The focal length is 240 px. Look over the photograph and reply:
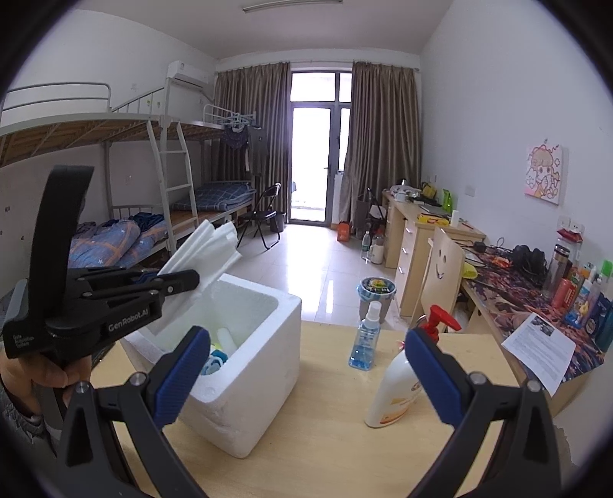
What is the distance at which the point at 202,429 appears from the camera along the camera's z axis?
0.643 feet

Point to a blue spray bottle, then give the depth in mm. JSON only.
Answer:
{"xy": [364, 337], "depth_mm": 346}

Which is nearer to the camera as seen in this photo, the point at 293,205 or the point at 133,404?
the point at 133,404

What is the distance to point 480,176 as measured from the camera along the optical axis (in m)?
1.348

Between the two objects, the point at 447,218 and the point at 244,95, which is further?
the point at 244,95

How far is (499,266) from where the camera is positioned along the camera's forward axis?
0.773 meters

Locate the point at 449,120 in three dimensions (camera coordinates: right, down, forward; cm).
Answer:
(150.6, -148.5, 181.6)

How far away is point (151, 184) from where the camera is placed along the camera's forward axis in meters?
2.394

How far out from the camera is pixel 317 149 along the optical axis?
3.349 meters

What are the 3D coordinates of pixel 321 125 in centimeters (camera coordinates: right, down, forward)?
(22.0, -208.2, 318.9)

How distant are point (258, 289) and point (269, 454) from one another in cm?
22.1

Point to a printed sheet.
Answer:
[540,345]

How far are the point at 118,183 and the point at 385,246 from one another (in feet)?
10.159

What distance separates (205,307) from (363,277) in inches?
81.61

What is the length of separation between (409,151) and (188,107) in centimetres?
333.4

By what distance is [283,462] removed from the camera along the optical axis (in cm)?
21.0

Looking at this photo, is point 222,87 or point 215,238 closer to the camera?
point 215,238

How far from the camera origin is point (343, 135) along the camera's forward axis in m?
3.170

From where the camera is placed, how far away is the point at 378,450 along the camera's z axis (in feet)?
0.734

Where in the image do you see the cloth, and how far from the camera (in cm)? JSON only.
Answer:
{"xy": [209, 253], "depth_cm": 20.0}
